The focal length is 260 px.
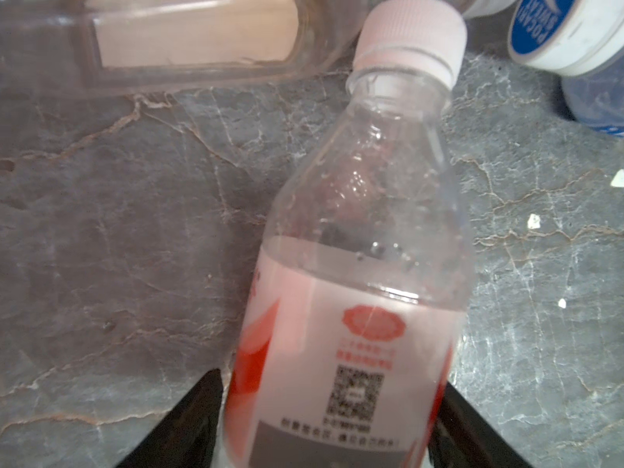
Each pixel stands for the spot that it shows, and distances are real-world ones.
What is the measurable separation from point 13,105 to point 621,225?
277mm

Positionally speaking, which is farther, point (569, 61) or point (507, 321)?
point (507, 321)

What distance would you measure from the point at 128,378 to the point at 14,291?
5.7 centimetres

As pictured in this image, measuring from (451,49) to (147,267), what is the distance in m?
0.136

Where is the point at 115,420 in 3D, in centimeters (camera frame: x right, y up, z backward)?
(-8.9, -7.9, -12.3)

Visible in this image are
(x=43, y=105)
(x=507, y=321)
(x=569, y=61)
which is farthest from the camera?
(x=507, y=321)

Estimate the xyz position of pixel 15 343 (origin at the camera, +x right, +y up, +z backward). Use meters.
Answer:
(-0.126, -0.044, -0.117)

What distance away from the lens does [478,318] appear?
12.8 cm

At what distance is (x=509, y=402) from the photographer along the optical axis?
134mm

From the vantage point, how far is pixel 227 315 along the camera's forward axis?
0.395 ft

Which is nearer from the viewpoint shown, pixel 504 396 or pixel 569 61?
pixel 569 61

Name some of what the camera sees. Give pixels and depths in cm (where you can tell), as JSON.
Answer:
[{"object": "table", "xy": [111, 203], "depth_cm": 11.2}, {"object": "pink-label bottle", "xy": [362, 250]}]

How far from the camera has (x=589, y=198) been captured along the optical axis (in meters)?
0.124

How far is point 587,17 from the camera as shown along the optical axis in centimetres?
7.2

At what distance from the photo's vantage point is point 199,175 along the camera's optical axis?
11.3 cm

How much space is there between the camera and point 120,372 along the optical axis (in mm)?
121

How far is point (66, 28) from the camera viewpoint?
0.342 ft

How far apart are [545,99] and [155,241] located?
185mm
